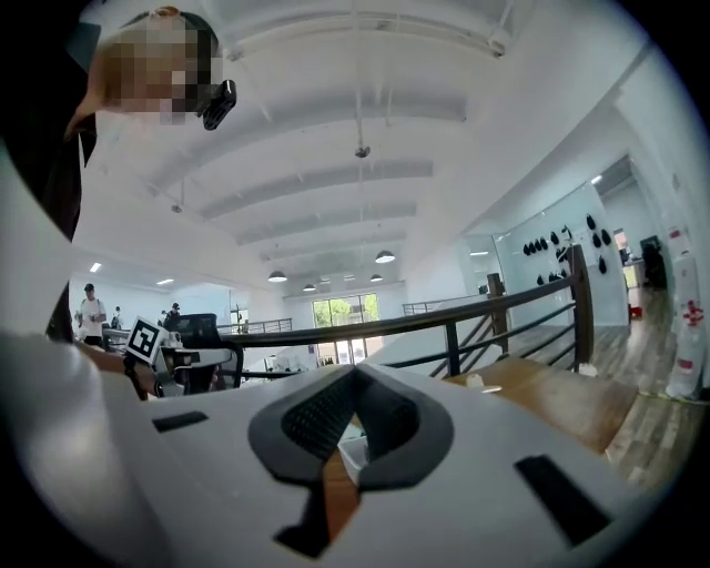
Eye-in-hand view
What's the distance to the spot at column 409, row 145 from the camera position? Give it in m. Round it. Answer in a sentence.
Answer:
In camera coordinates, the spot at column 409, row 145 has a depth of 2.5 m.
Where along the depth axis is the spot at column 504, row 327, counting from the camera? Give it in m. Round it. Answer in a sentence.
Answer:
The camera sees the spot at column 504, row 327 at a depth of 2.0 m.
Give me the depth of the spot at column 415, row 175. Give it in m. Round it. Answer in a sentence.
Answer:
Relative to the camera, the spot at column 415, row 175 sits at a depth of 3.1 m.
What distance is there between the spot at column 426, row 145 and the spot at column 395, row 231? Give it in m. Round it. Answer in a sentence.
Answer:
The Euclidean distance from the spot at column 426, row 145 to the spot at column 395, row 231 measures 3.3 m.
